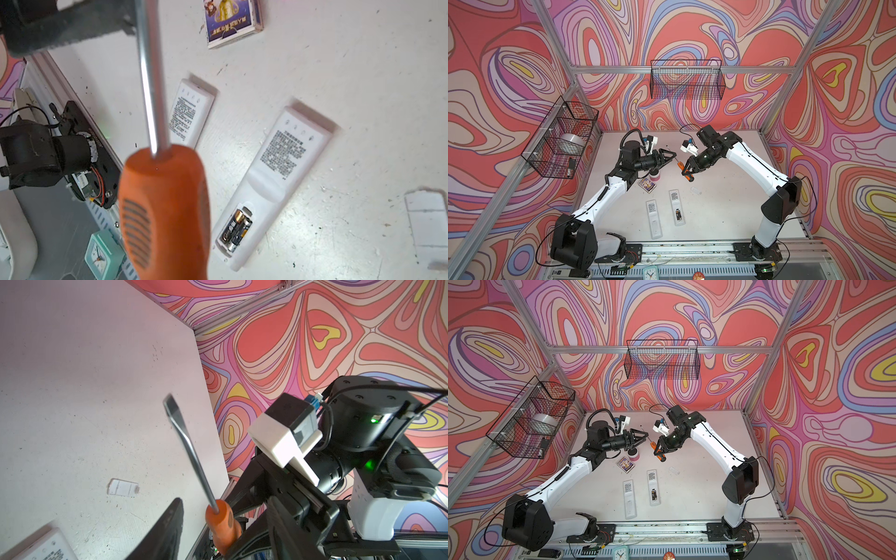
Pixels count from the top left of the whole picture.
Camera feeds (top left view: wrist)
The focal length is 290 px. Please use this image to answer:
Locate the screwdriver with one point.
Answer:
(165, 206)

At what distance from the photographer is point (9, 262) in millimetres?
571

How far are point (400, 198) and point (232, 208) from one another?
153 mm

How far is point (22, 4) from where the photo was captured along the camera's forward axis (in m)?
0.095

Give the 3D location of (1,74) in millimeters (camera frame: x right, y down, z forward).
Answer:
(-502, -141, 577)

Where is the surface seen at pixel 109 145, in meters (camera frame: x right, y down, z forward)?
(-0.195, 0.009, 0.458)

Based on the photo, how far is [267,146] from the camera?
300 millimetres

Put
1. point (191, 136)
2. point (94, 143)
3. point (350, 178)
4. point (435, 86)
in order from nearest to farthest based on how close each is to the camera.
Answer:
1. point (435, 86)
2. point (350, 178)
3. point (191, 136)
4. point (94, 143)

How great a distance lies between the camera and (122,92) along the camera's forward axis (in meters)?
0.431

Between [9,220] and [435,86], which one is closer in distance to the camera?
[435,86]

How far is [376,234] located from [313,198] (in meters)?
0.057

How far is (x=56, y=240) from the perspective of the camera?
0.570 m

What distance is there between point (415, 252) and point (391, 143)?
0.277 feet

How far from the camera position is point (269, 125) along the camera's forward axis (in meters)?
0.317

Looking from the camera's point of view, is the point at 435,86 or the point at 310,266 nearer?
the point at 435,86

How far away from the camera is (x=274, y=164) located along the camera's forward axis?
298mm

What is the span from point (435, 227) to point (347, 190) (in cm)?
6.4

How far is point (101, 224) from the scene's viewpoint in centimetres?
48.0
